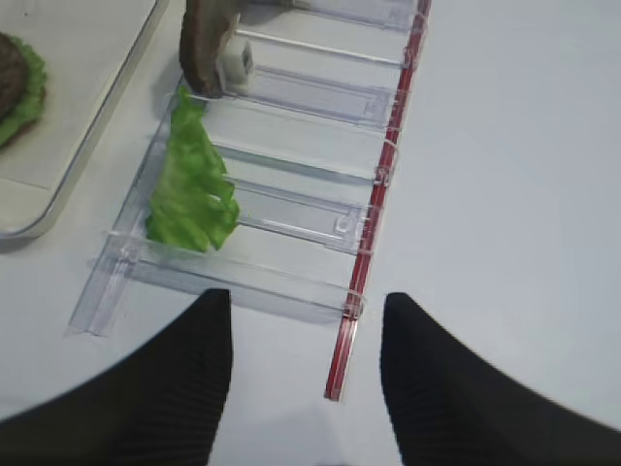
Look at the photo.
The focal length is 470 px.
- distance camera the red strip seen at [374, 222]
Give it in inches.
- Around 14.1 inches.
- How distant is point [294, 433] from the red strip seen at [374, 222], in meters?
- Roughly 0.155 meters in a straight line.
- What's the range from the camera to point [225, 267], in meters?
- It's about 0.343 meters away.
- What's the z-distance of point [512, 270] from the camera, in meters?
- Point [512, 270] sits about 0.345 meters away.
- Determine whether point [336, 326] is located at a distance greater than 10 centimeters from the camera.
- yes
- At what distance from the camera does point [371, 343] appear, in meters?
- 0.323 meters, roughly.
